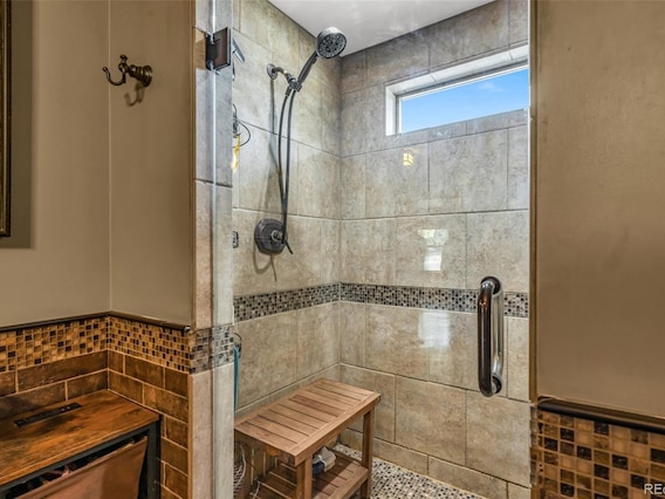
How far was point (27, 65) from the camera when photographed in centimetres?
111

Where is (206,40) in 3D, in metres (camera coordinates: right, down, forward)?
(-0.38, -0.63, 1.09)

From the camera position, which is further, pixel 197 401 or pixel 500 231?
pixel 500 231

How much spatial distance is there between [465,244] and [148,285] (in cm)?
147

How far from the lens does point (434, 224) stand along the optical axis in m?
1.94

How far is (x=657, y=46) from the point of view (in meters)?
0.52

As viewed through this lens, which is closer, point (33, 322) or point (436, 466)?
point (33, 322)

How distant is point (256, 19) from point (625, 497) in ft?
6.99

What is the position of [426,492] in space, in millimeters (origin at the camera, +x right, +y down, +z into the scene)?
(502, 1288, 1866)

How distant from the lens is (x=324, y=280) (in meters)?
2.17

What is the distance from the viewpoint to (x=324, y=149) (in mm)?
2163

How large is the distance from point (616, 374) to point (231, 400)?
1054mm

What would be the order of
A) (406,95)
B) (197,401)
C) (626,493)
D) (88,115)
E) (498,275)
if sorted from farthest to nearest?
(406,95) > (498,275) > (88,115) > (197,401) > (626,493)

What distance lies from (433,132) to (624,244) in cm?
154

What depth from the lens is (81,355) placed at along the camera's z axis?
1.23 metres

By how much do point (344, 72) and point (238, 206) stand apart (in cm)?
115

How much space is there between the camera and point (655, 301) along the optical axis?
0.53 metres

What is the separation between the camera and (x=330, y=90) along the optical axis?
7.14 feet

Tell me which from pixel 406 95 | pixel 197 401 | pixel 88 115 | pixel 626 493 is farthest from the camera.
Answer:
pixel 406 95

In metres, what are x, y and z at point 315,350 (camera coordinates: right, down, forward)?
(-0.10, 0.60, 2.11)

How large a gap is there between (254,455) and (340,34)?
2.03 meters

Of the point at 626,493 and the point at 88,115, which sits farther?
the point at 88,115

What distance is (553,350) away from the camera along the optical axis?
0.61 meters
